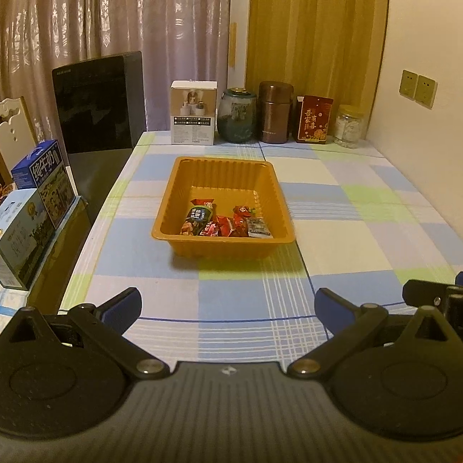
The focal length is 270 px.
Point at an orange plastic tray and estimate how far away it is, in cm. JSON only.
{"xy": [234, 182], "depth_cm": 59.7}
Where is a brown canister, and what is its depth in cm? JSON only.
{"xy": [275, 95], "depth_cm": 73.6}
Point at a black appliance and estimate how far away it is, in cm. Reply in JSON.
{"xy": [99, 94], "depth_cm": 81.1}
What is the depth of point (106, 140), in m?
0.935
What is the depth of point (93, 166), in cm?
100.4
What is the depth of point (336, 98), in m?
0.833
